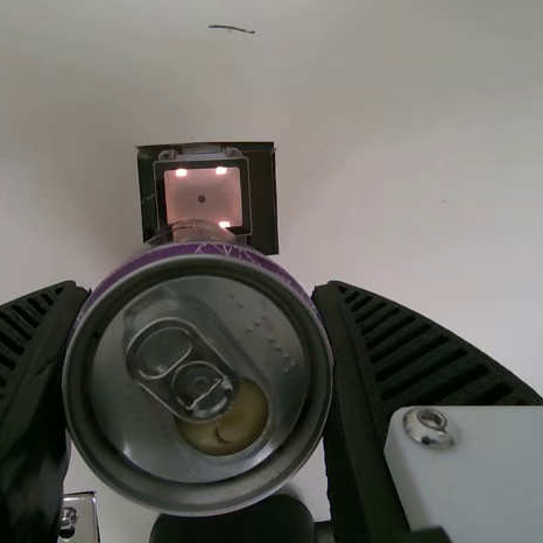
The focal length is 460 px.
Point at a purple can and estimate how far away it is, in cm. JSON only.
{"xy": [170, 443], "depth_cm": 9.7}
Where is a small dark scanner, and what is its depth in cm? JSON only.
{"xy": [265, 199], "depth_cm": 23.4}
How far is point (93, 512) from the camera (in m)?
0.250
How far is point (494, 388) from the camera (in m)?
0.079
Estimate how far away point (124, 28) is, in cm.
21.4
